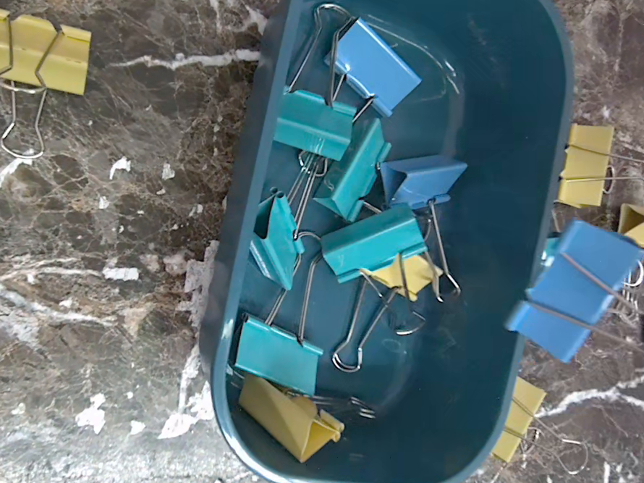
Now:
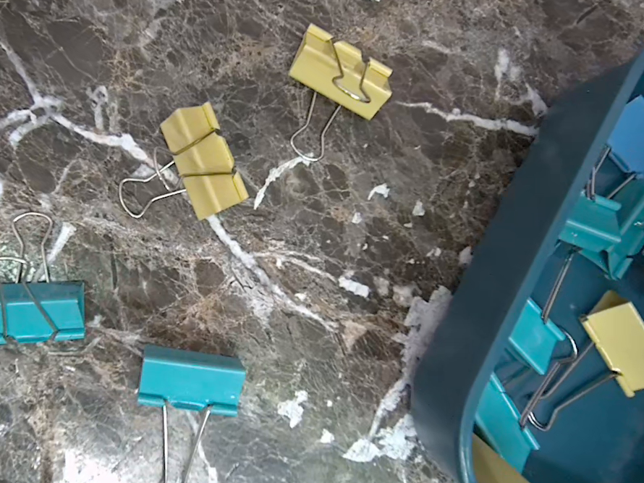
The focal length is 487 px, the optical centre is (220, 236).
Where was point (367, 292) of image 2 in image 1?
[137, 274]
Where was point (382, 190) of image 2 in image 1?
[123, 165]
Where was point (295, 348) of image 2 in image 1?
[77, 357]
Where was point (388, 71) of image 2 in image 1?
[88, 34]
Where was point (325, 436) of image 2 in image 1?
[135, 427]
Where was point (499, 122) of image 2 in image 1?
[228, 55]
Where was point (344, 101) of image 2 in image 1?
[46, 82]
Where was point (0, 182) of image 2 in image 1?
out of view
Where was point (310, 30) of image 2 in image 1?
out of view
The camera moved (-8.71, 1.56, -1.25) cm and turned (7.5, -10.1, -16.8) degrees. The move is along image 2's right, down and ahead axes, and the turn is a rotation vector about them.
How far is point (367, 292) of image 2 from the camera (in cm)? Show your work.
Same point in image 1: (137, 274)
Lens distortion: small
Corrected for the turn = (137, 274) rotated by (-7.5, 10.1, 16.8) degrees = (205, 324)
Shift in x = 205 - 367 = -162 px
Pixels from centre = 205 - 220 = -15 px
Depth = (focal length · move right - pixels from centre · move ahead) / shift = (487 · (-8.71) - (-15) · (-1.25)) / (-162) = (-4241.77 - 18.75) / (-162) = -4260.52 / (-162) = 26.3 cm
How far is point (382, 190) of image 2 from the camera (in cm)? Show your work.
Same point in image 1: (123, 165)
Lens distortion: small
Corrected for the turn = (123, 165) rotated by (-7.5, 10.1, 16.8) degrees = (224, 217)
Shift in x = 224 - 382 = -158 px
Pixels from centre = 224 - 220 = 4 px
Depth = (focal length · move right - pixels from centre · move ahead) / shift = (487 · (-8.71) - 4 · (-1.25)) / (-158) = (-4241.77 - (-5)) / (-158) = -4236.77 / (-158) = 26.8 cm
